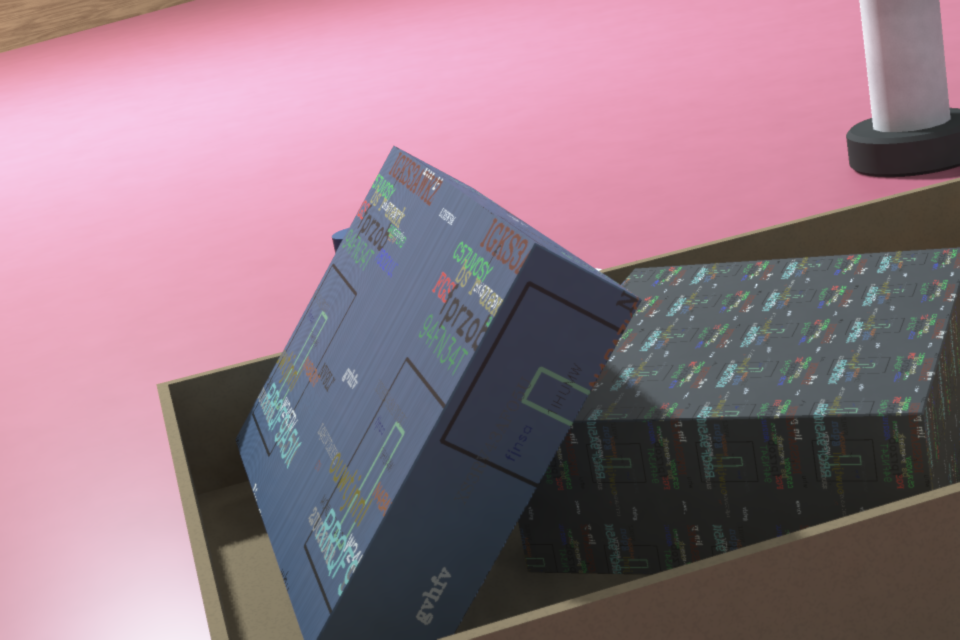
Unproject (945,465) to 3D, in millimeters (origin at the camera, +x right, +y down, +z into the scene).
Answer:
(214, 67, 707)

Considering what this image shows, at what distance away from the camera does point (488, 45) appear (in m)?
2.62

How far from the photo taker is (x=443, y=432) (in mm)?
634

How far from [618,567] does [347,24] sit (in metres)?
2.77

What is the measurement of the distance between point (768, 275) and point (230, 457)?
13.23 inches

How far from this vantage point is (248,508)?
89.4 centimetres

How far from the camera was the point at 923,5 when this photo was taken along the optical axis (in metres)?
1.30

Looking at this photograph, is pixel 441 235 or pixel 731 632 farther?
pixel 441 235

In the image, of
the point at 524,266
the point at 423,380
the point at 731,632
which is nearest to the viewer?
the point at 731,632

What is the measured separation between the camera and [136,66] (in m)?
3.35

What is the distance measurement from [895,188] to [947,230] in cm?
29.1

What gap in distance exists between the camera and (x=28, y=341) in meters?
1.35

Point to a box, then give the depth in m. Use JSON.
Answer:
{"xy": [756, 410], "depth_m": 0.686}

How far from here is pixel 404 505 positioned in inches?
25.09

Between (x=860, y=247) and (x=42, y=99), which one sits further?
(x=42, y=99)

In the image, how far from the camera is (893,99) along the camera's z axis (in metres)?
1.33

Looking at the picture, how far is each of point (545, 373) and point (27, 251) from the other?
119.8 centimetres

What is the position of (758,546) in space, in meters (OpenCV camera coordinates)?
(0.105, 0.086, 0.582)
